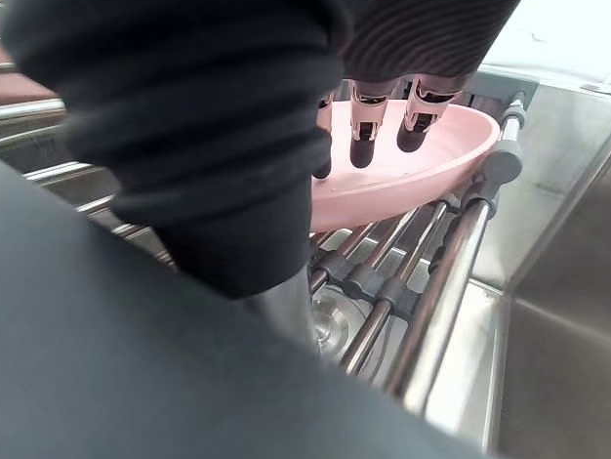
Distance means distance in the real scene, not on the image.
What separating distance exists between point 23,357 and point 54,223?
0.029 meters

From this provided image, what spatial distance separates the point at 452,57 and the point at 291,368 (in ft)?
0.258

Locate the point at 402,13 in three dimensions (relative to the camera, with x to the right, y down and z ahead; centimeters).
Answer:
(2.0, -4.4, 6.2)

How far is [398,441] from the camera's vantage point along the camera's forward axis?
0.044 meters

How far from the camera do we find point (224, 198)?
0.050 metres

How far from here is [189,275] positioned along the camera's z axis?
6.0 cm

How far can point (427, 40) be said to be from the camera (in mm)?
69

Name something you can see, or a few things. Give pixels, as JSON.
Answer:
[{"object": "pink bowl", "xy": [423, 173]}]

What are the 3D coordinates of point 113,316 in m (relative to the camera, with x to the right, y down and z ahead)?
(-0.035, 0.016, 0.053)

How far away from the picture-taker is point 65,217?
2.61 inches

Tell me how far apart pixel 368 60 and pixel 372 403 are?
3.04 inches

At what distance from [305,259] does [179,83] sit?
0.042m

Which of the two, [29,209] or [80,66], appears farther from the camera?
[29,209]

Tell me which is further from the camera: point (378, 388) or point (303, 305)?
point (303, 305)

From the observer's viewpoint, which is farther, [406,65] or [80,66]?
[406,65]

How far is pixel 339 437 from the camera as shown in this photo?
44mm

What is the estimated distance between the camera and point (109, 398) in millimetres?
50

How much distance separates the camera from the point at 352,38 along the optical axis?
0.066 m
